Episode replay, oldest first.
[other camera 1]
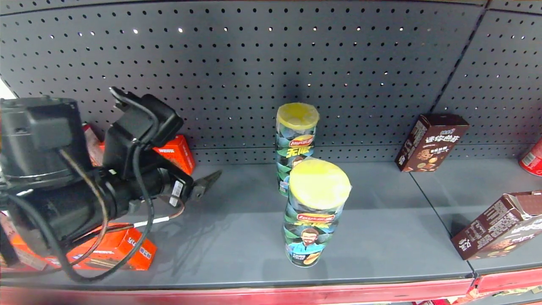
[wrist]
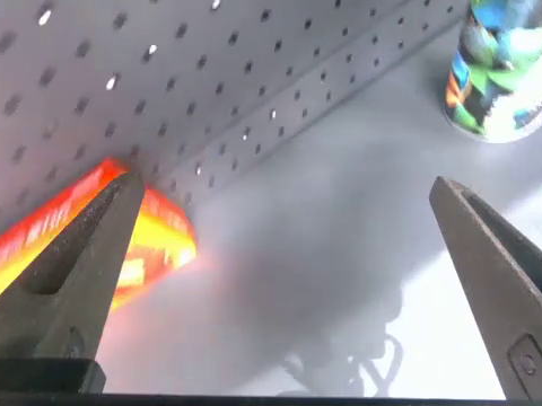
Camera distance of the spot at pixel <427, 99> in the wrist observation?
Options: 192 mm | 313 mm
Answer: 313 mm
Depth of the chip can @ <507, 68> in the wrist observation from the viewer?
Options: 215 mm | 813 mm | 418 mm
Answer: 215 mm
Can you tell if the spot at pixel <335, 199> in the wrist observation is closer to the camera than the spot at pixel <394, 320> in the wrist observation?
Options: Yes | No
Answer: No
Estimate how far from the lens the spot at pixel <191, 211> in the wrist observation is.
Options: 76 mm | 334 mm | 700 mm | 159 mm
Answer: 334 mm
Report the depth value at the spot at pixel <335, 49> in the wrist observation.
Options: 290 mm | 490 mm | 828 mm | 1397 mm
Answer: 290 mm
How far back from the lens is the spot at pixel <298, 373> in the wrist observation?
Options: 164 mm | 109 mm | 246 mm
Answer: 246 mm
